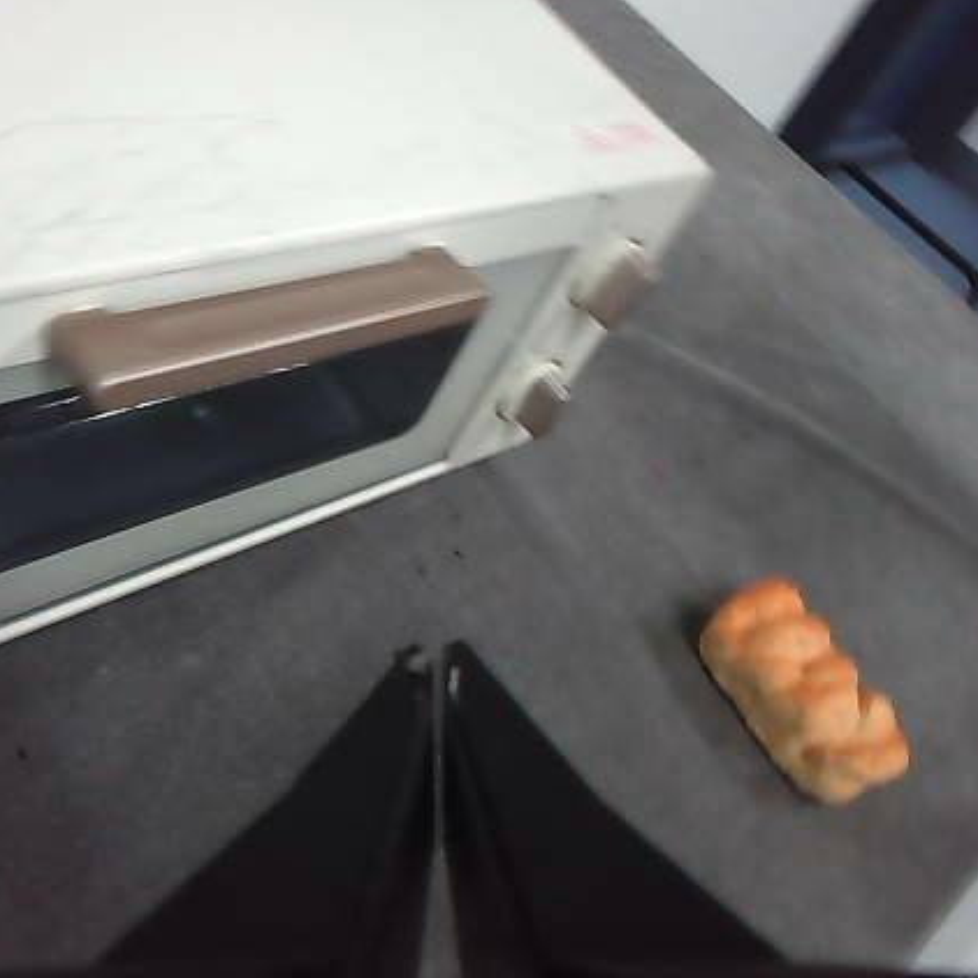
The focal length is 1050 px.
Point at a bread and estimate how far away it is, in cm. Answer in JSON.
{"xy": [805, 691], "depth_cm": 48.2}
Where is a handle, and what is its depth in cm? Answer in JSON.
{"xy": [272, 323], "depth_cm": 28.4}
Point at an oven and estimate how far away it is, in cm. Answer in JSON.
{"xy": [142, 214], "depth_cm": 27.8}
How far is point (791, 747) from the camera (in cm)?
48.2
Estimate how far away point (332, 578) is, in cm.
47.6
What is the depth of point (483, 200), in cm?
34.5
